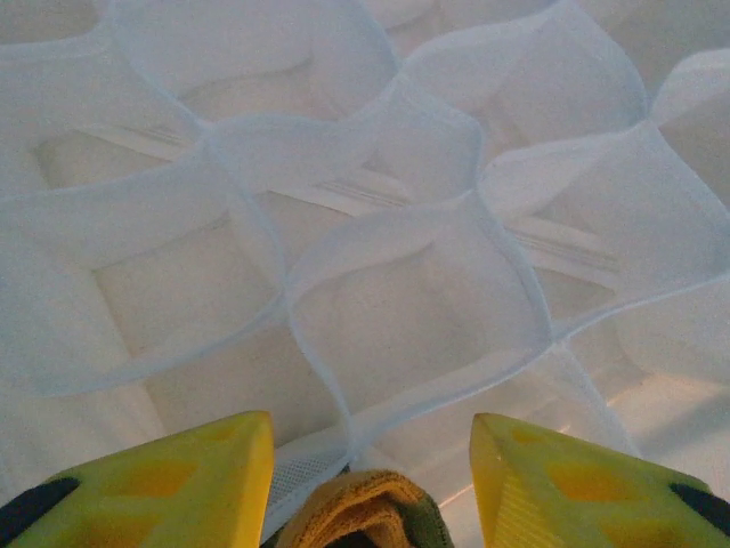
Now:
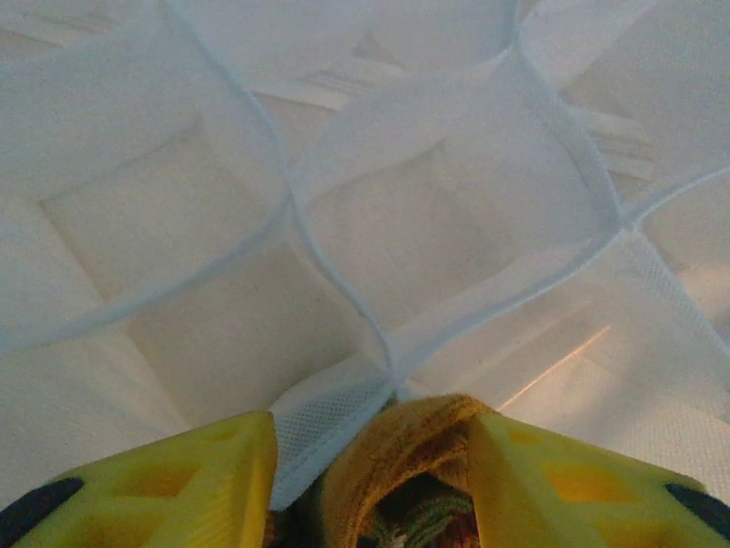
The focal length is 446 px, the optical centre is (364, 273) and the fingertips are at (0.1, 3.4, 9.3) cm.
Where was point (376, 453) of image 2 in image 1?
[313, 510]
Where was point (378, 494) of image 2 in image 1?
[315, 546]
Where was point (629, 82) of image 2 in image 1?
[592, 210]
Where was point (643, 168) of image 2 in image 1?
[611, 280]
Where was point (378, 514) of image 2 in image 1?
out of view
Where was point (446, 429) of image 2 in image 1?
[373, 497]
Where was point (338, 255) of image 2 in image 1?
[330, 336]
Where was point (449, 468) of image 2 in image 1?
[379, 531]
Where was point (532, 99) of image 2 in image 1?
[489, 231]
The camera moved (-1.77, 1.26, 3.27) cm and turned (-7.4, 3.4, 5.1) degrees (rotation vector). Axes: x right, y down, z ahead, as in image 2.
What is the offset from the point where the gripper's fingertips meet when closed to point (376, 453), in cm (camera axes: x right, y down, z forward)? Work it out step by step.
Same point in image 1: (313, 510)
Lens distortion: small
Corrected for the turn = (313, 510) rotated by (7.4, -3.4, -5.1) degrees = (308, 446)
Parallax in x = 308 - 376 = -68 px
Pixels from centre = 308 - 364 = -56 px
Depth = (focal length * move right - pixels from centre * move ahead) / parallax = (446 * (-1.77) - (-56) * 3.27) / (-68) = (-789.42 - (-183.12)) / (-68) = -606.3 / (-68) = 8.9 cm
Right of the camera = (x - centre x) * depth / focal length = (376 - 364) * 8.9 / 446 = 0.2 cm
Down from the camera = (y - centre y) * depth / focal length = (453 - 273) * 8.9 / 446 = 3.6 cm
From the fingertips = (right, down, depth) - fingertips = (0.2, 3.6, 8.9) - (0.1, 3.4, 9.3) = (0.1, 0.2, -0.4) cm
Between the fingers? yes
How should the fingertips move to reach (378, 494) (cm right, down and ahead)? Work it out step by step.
Same point in image 1: (315, 546)
Lens distortion: small
Corrected for the turn = (315, 546) rotated by (7.4, -3.4, -5.1) degrees = (313, 478)
Parallax in x = 313 - 378 = -65 px
Pixels from centre = 313 - 364 = -51 px
Depth = (focal length * move right - pixels from centre * move ahead) / parallax = (446 * (-1.77) - (-51) * 3.27) / (-65) = (-789.42 - (-166.77)) / (-65) = -622.65 / (-65) = 9.6 cm
Right of the camera = (x - centre x) * depth / focal length = (378 - 364) * 9.6 / 446 = 0.3 cm
Down from the camera = (y - centre y) * depth / focal length = (494 - 273) * 9.6 / 446 = 4.8 cm
From the fingertips = (right, down, depth) - fingertips = (0.3, 4.8, 9.6) - (0.1, 3.4, 9.3) = (0.2, 1.4, 0.3) cm
Between the fingers? maybe
